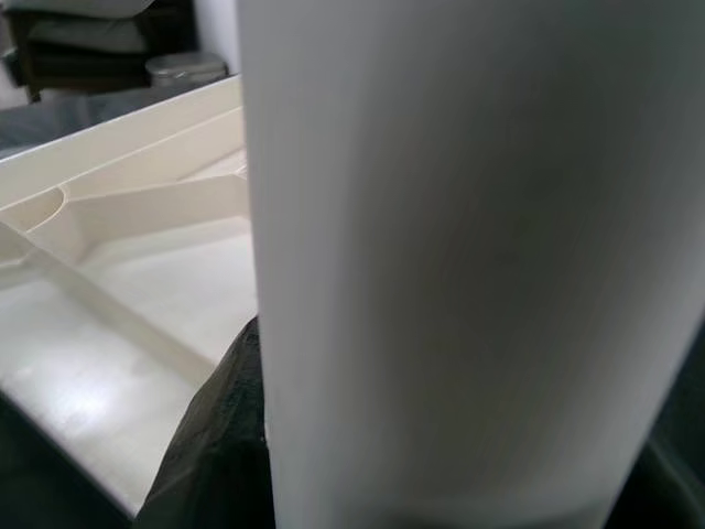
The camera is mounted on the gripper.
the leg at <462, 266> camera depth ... 0.051 metres
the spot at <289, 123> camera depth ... 0.053 metres
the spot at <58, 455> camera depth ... 0.131 metres
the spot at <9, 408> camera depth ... 0.141 metres
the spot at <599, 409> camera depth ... 0.062 metres
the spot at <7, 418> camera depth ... 0.139 metres
